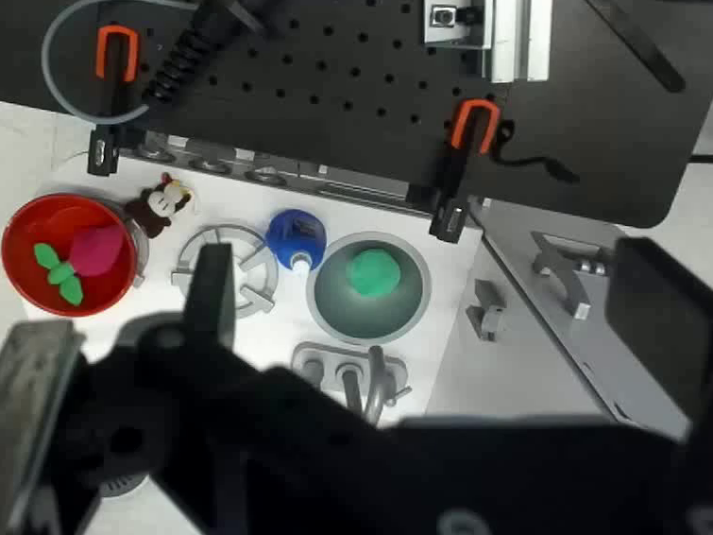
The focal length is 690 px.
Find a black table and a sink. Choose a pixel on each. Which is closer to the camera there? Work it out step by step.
Black table: at (309, 81), depth ≈ 51.0 cm
Sink: at (371, 326), depth ≈ 94.0 cm
Comparison: 51.0 < 94.0
Answer: black table
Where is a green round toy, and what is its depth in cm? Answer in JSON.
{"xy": [375, 272], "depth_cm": 92.2}
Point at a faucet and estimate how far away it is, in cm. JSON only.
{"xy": [377, 381], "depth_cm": 93.6}
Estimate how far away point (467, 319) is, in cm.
91.6
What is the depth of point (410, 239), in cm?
89.9
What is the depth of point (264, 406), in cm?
9.1
